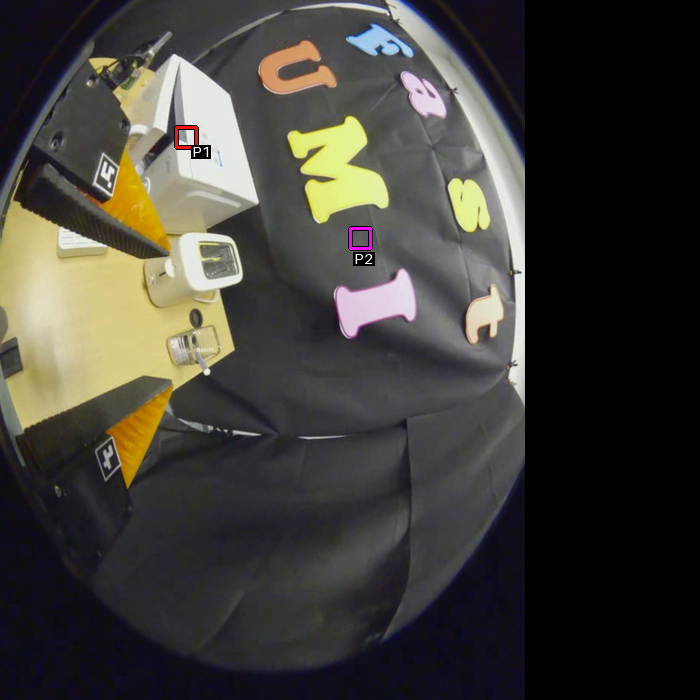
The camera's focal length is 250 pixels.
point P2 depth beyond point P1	35.9 centimeters
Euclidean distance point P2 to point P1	62.0 centimeters
